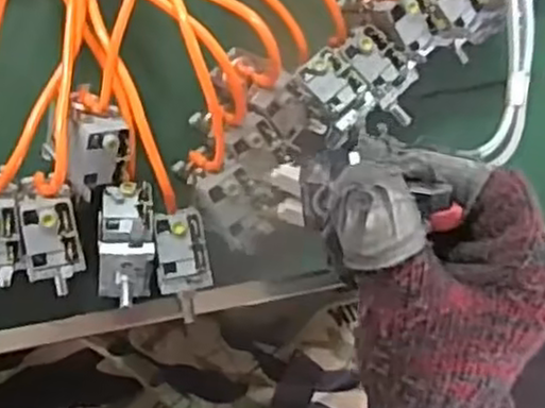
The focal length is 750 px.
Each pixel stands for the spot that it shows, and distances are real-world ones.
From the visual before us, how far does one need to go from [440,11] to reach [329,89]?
0.07 metres

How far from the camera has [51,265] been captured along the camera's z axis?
334mm

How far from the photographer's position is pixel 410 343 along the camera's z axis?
0.31 metres

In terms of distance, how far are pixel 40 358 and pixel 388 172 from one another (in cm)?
25.6

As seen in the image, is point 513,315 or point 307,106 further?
point 307,106

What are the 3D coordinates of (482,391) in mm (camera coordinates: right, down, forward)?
(85, 75, 317)

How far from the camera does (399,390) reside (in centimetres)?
31.6

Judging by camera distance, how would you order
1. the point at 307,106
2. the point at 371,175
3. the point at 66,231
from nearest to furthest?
1. the point at 371,175
2. the point at 66,231
3. the point at 307,106

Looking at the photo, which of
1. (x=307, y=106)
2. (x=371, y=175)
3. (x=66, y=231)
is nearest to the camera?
(x=371, y=175)

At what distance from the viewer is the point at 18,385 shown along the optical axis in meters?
0.44

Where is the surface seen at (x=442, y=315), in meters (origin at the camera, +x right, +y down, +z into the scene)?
(0.066, 0.043, 0.305)

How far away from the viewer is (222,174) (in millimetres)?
345

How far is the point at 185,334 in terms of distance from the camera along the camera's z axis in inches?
18.24

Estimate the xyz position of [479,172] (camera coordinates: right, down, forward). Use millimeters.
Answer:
(84, -13, 312)

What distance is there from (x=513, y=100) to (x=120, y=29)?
0.18 metres

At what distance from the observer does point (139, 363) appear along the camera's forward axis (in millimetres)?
428

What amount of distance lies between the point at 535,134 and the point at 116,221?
67.0 centimetres

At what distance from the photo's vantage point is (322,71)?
0.37 m

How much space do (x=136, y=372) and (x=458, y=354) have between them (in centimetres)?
19.5

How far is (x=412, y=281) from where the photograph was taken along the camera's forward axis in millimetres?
302

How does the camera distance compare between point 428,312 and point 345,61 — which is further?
point 345,61

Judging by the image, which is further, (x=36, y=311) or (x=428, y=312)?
(x=36, y=311)
